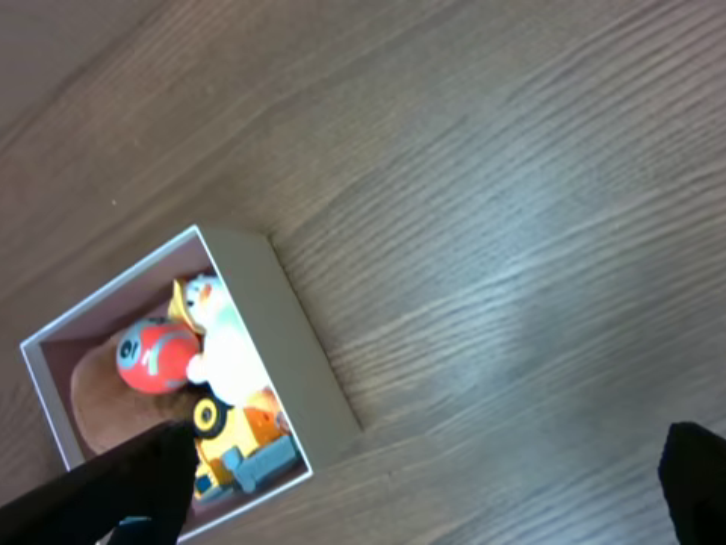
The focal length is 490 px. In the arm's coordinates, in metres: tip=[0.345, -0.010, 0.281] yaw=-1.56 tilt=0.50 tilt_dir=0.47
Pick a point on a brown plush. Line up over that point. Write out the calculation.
Brown plush: at (117, 411)
Going straight down, the gripper lands at: (511, 322)
Gap right in the image ~ -0.297 m
Gap up in the image ~ -0.071 m
Image right, in the arm's axes = (cos(yaw), sin(yaw)) = (cos(-1.56), sin(-1.56)) = (0.011, -1.000)
Image up, in the arm's axes = (-sin(yaw), cos(yaw)) = (1.000, 0.011)
Move = gap right * image right + gap up * image up = -0.297 * (0.011, -1.000) + (-0.071) * (1.000, 0.011) = (-0.074, 0.296) m
Goal = tip + move = (0.345, -0.010) + (-0.074, 0.296) = (0.271, 0.286) m
Length of the move = sqrt((-0.074)**2 + 0.296**2) = 0.305 m
Lined up before moving (within 0.02 m)? 0.305 >= 0.02, so no
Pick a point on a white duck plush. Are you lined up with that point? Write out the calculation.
White duck plush: at (229, 368)
Going straight down, the gripper lands at: (511, 322)
Gap right in the image ~ -0.203 m
Gap up in the image ~ -0.035 m
Image right, in the arm's axes = (cos(yaw), sin(yaw)) = (cos(-1.56), sin(-1.56)) = (0.011, -1.000)
Image up, in the arm's axes = (-sin(yaw), cos(yaw)) = (1.000, 0.011)
Move = gap right * image right + gap up * image up = -0.203 * (0.011, -1.000) + (-0.035) * (1.000, 0.011) = (-0.037, 0.203) m
Goal = tip + move = (0.345, -0.010) + (-0.037, 0.203) = (0.308, 0.193) m
Length of the move = sqrt((-0.037)**2 + 0.203**2) = 0.206 m
Lined up (within 0.02 m)? 0.206 >= 0.02, so no
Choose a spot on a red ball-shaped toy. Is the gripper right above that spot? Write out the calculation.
Red ball-shaped toy: at (158, 347)
Going straight down, the gripper lands at: (511, 322)
Gap right in the image ~ -0.257 m
Gap up in the image ~ -0.019 m
Image right, in the arm's axes = (cos(yaw), sin(yaw)) = (cos(-1.56), sin(-1.56)) = (0.011, -1.000)
Image up, in the arm's axes = (-sin(yaw), cos(yaw)) = (1.000, 0.011)
Move = gap right * image right + gap up * image up = -0.257 * (0.011, -1.000) + (-0.019) * (1.000, 0.011) = (-0.022, 0.257) m
Goal = tip + move = (0.345, -0.010) + (-0.022, 0.257) = (0.323, 0.247) m
Length of the move = sqrt((-0.022)**2 + 0.257**2) = 0.258 m
Lined up (within 0.02 m)? 0.258 >= 0.02, so no
